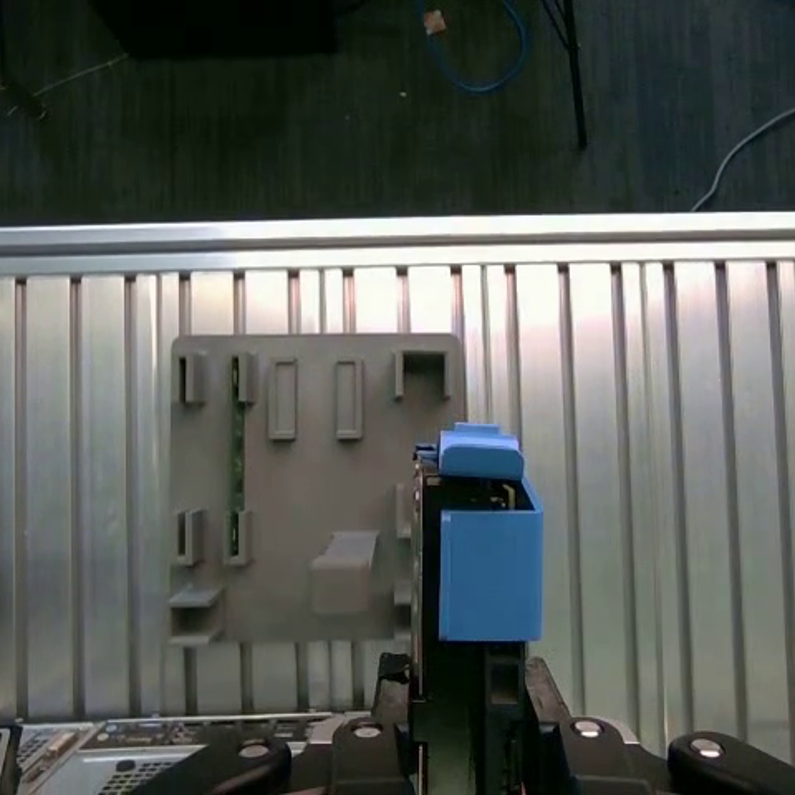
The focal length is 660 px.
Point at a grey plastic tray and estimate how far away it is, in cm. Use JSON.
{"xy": [289, 530], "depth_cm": 45.8}
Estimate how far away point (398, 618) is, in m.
0.448
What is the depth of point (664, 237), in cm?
48.9
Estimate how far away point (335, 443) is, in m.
0.461
